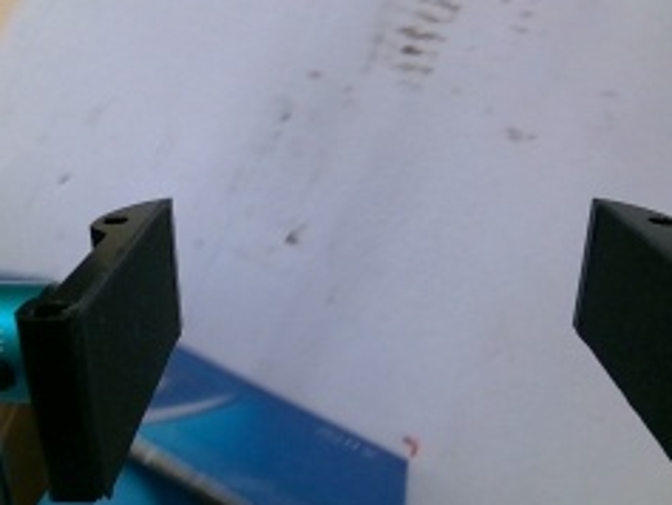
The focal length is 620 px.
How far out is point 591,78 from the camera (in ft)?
1.179

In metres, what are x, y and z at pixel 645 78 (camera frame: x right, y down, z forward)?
(0.180, -0.102, 0.356)

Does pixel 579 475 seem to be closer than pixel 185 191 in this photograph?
Yes

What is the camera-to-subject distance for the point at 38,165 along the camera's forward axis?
39.5 centimetres

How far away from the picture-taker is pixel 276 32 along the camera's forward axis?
38.5 cm

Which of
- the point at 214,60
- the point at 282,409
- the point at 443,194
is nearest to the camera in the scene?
the point at 282,409

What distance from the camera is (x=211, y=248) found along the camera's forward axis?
1.233 feet

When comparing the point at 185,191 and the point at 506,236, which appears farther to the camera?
the point at 185,191

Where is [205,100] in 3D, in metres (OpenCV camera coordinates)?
(-0.083, -0.096, 0.386)

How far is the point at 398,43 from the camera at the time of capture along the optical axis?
14.76 inches

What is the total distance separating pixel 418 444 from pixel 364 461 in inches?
2.11

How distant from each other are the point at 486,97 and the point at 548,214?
7.8 centimetres

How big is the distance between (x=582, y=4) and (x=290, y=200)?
0.693ft

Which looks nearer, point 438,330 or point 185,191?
point 438,330

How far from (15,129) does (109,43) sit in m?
0.084

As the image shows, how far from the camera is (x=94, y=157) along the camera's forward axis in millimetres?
391

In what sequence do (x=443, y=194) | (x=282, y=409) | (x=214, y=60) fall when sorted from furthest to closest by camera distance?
(x=214, y=60) → (x=443, y=194) → (x=282, y=409)

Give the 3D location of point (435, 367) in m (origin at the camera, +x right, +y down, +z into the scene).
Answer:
(0.056, 0.065, 0.353)

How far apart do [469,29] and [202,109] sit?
172 millimetres

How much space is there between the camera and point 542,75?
1.191 ft

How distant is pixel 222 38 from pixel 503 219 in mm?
209

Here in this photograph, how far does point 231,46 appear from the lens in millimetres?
388

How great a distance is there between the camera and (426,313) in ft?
1.171
